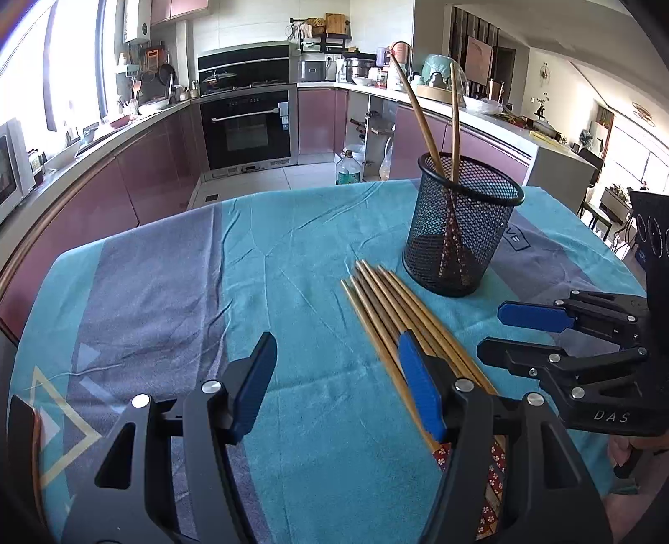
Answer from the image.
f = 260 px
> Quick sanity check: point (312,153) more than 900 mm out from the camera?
Yep.
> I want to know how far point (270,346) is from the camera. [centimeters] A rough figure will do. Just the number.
11
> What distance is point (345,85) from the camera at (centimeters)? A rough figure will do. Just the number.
159
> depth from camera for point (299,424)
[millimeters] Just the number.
129
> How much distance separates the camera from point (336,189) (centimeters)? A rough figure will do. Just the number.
32
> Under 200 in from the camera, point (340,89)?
Yep.
